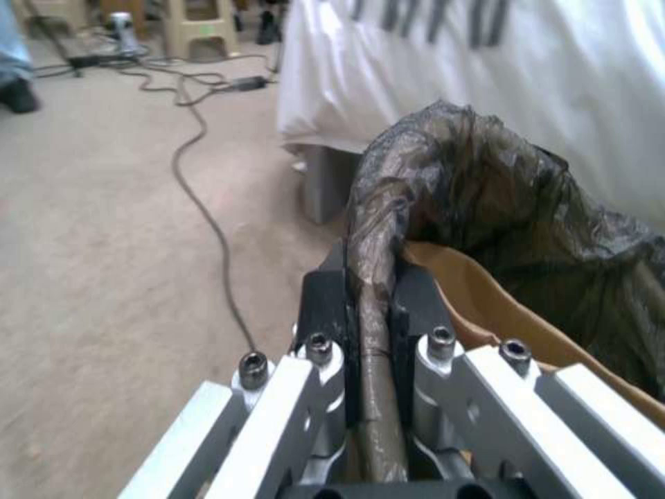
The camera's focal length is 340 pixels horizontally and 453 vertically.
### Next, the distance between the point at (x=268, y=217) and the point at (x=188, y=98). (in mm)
771 mm

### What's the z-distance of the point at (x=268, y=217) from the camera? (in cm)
90.0 cm

